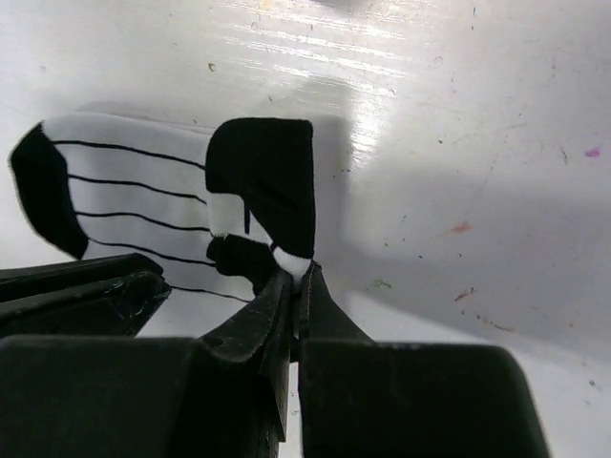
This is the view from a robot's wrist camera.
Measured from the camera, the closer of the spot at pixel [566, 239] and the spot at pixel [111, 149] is the spot at pixel [566, 239].
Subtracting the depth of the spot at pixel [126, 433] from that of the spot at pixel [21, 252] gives 21 centimeters.
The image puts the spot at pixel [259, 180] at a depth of 13 centimeters.
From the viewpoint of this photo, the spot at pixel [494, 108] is 11 centimeters away.
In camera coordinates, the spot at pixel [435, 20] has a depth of 10 centimeters.
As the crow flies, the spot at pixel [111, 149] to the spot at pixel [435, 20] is 14 centimeters.
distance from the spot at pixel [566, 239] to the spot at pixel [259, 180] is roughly 10 centimeters
